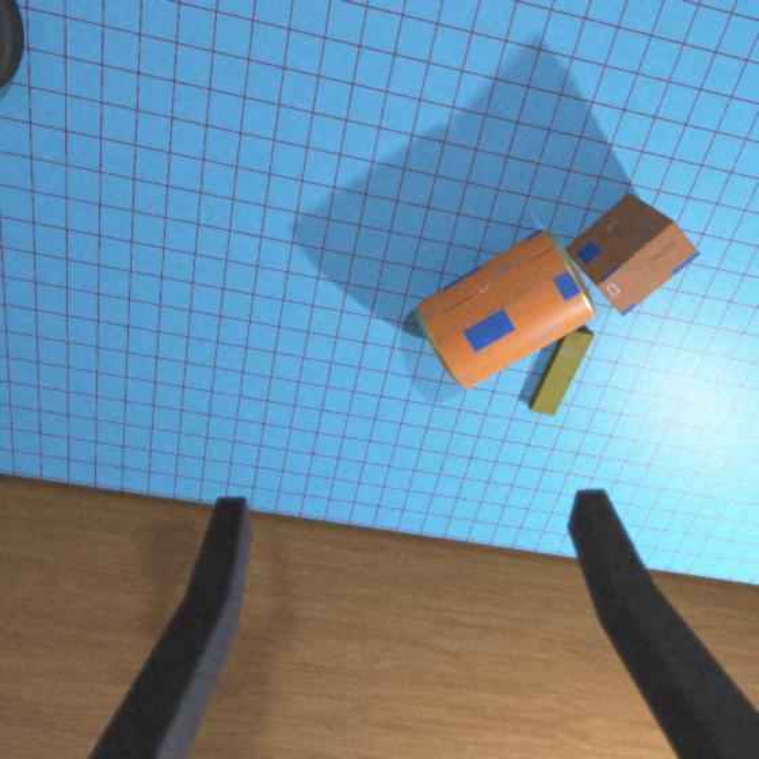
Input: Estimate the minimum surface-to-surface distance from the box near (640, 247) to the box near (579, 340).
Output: 4 cm
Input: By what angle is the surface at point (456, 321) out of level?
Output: 41 degrees
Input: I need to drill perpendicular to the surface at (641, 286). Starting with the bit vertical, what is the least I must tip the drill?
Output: 0 degrees
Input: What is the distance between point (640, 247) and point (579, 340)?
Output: 12 cm
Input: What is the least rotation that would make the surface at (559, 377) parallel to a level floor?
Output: 0 degrees
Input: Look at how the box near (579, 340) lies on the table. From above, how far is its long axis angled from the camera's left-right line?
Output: 73 degrees
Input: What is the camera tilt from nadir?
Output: 29 degrees
